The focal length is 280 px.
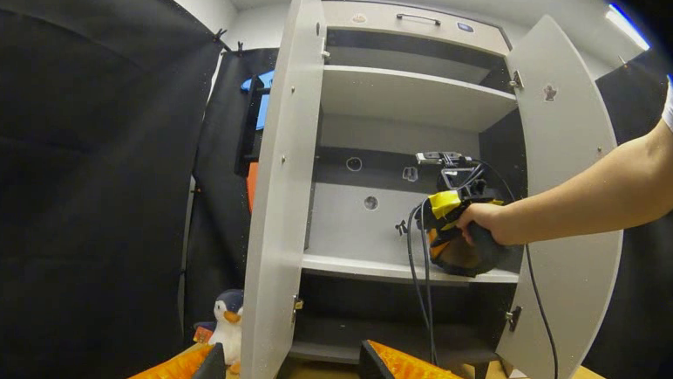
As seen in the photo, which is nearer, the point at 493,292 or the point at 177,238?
the point at 493,292

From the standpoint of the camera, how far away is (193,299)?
962 millimetres

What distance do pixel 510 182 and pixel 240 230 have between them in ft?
2.990

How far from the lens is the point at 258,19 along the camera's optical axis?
158.2 centimetres

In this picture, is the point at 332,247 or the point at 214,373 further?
the point at 332,247

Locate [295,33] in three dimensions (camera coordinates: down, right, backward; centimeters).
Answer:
(-22.8, -4.3, -30.3)

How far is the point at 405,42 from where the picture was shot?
2.099 ft

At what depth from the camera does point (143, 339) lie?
696 millimetres

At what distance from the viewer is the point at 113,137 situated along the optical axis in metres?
0.668

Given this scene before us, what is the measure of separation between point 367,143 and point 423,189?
8.71 inches

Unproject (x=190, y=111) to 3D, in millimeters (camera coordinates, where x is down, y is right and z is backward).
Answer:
(-395, -595, -1021)

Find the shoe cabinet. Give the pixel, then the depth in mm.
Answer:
(410, 103), 706 mm

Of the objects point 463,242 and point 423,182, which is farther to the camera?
point 423,182

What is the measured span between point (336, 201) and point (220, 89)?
807 mm

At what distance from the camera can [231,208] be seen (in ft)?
3.293

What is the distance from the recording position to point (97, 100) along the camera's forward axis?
0.591 meters

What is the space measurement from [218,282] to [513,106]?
1.197 m

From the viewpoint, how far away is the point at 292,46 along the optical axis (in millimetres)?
297
